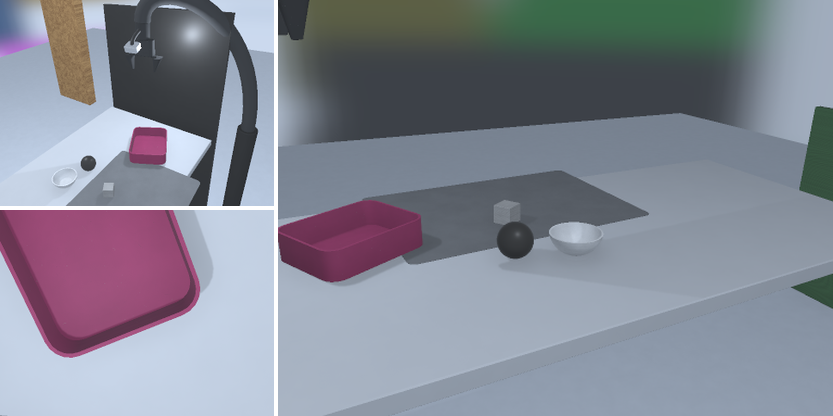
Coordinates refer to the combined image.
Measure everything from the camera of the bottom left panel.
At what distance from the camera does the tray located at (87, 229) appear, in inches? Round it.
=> approx. 17 in
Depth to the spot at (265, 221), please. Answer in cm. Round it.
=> approx. 44 cm
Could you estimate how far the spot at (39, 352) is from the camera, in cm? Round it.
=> approx. 46 cm
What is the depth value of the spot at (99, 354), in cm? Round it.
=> approx. 46 cm
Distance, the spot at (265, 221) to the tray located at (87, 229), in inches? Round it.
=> approx. 7 in
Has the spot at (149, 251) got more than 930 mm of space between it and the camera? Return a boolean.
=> false
